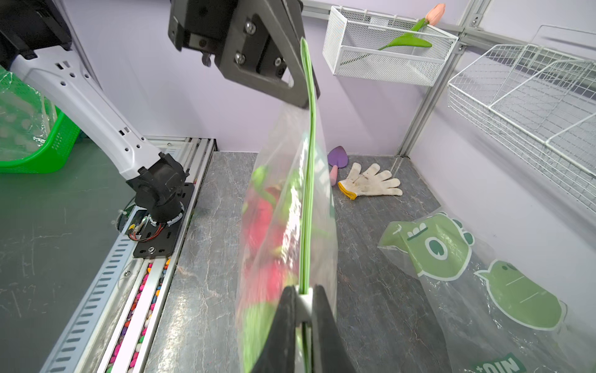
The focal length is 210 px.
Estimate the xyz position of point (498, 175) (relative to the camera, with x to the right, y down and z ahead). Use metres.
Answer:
(0.490, -0.013, 0.512)

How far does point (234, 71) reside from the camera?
152 mm

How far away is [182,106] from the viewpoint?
2.128 ft

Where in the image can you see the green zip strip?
(309, 161)

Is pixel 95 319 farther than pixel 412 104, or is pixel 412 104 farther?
pixel 412 104

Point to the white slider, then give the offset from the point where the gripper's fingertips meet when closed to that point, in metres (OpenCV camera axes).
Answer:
(304, 298), offset (0.001, -0.007, -0.012)

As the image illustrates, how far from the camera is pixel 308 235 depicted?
0.306 feet

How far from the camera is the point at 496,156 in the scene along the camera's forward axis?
1.697ft

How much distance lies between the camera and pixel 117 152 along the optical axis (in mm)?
350

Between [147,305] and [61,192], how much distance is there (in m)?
0.380

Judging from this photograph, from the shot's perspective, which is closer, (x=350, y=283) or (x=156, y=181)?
(x=156, y=181)

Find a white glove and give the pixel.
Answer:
(368, 181)

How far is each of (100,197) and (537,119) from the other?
3.286 ft

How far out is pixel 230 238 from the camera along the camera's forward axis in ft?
1.554

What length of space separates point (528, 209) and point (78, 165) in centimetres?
111.1

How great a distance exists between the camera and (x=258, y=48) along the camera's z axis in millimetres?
144

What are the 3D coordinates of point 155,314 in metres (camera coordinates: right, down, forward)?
(-0.248, 0.214, 0.359)

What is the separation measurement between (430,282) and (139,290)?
52.8 centimetres

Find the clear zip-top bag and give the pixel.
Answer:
(284,209)

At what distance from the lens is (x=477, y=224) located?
0.558 meters
